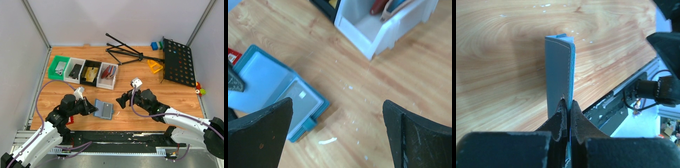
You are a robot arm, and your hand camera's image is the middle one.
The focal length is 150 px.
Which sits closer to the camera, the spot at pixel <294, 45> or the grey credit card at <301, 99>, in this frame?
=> The grey credit card at <301, 99>
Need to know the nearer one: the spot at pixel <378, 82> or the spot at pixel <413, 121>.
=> The spot at pixel <413, 121>
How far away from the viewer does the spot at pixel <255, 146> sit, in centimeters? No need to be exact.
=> 9 cm
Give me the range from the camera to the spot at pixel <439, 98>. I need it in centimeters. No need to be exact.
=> 24 cm
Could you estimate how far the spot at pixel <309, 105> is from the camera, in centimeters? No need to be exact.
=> 25 cm
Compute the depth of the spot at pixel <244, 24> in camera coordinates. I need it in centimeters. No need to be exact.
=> 46 cm
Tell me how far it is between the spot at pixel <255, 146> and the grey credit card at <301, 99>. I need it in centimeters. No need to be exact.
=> 16 cm
